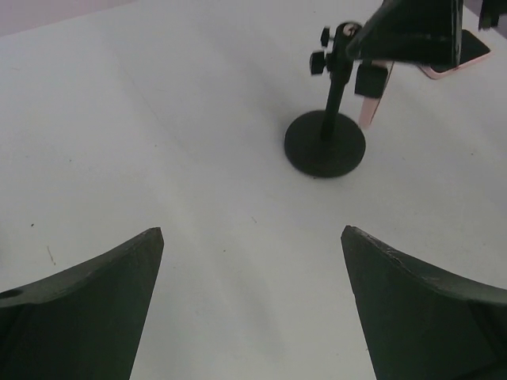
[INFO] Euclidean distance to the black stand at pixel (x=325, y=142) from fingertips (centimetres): 31.8
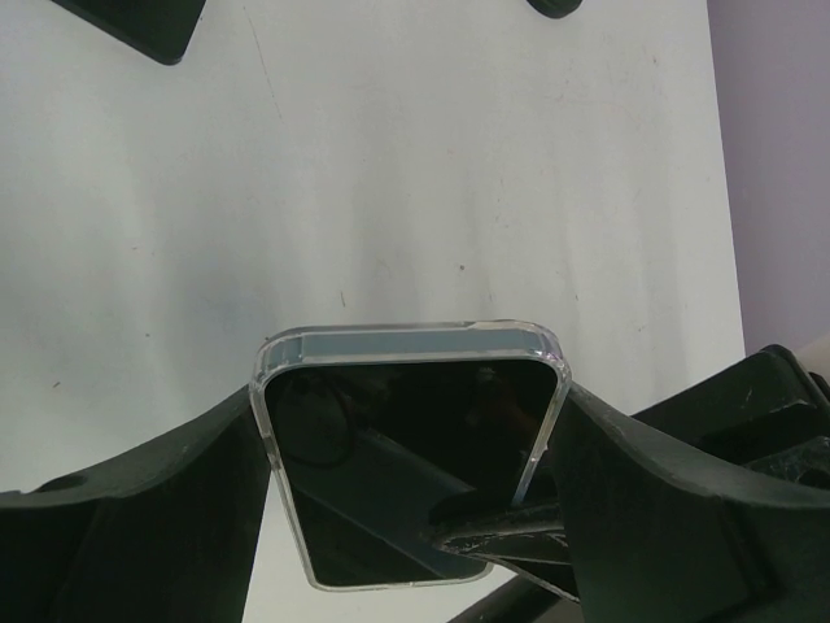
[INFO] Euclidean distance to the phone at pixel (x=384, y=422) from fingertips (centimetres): 2.5
